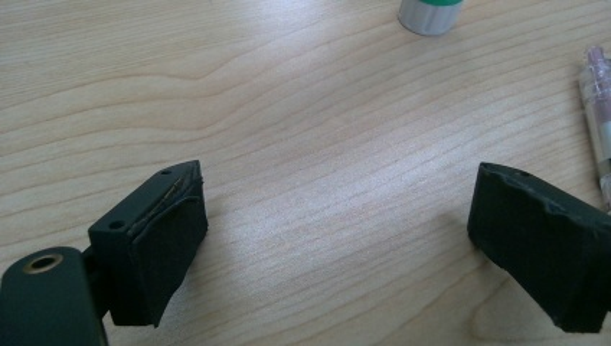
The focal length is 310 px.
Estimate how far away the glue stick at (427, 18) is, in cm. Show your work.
Physical size ≈ 2.4 cm
Edges: (398, 18), (456, 18)
Apparent size = 456 − 398 = 58 px
Distance from the camera = focal length × physical size ÷ apparent size = 310 × 2.4 ÷ 58 = 12.8 cm
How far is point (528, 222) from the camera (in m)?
0.07
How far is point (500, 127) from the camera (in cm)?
11.6
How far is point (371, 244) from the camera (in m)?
0.10
